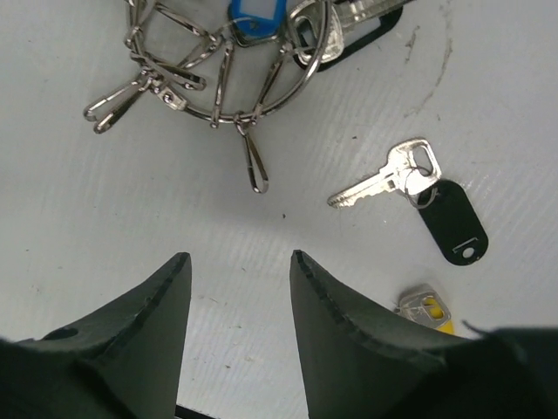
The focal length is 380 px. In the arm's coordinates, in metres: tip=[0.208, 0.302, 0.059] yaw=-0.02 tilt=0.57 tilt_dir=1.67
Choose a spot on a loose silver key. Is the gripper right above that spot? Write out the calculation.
Loose silver key: at (383, 182)
Where the gripper would land: (246, 222)
Error right in the image ≈ 0.065 m
Error up in the image ≈ 0.021 m
Image right, in the arm's axes = (cos(yaw), sin(yaw)) = (cos(-0.02), sin(-0.02)) = (1.000, -0.020)
Image up, in the arm's axes = (-sin(yaw), cos(yaw)) = (0.020, 1.000)
Move = error right × image right + error up × image up = 0.065 × (1.000, -0.020) + 0.021 × (0.020, 1.000) = (0.065, 0.020) m
New position = tip + move = (0.208, 0.302) + (0.065, 0.020) = (0.273, 0.322) m
Length of the move = √(0.065² + 0.020²) = 0.068 m
Lined up (within 0.02 m)? 0.068 ≥ 0.02, so no
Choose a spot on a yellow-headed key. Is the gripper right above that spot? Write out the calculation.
Yellow-headed key: at (428, 307)
Where the gripper would land: (246, 222)
Error right in the image ≈ 0.095 m
Error up in the image ≈ -0.044 m
Image right, in the arm's axes = (cos(yaw), sin(yaw)) = (cos(-0.02), sin(-0.02)) = (1.000, -0.020)
Image up, in the arm's axes = (-sin(yaw), cos(yaw)) = (0.020, 1.000)
Move = error right × image right + error up × image up = 0.095 × (1.000, -0.020) + (-0.044) × (0.020, 1.000) = (0.094, -0.046) m
New position = tip + move = (0.208, 0.302) + (0.094, -0.046) = (0.302, 0.256) m
Length of the move = √(0.094² + (-0.046)²) = 0.105 m
Lined up (within 0.02 m)? 0.105 ≥ 0.02, so no
